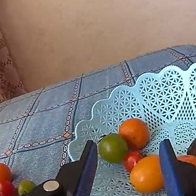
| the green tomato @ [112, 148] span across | 3.4 cm |
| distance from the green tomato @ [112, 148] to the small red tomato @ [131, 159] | 2.5 cm |
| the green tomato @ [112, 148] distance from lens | 23.1 cm |
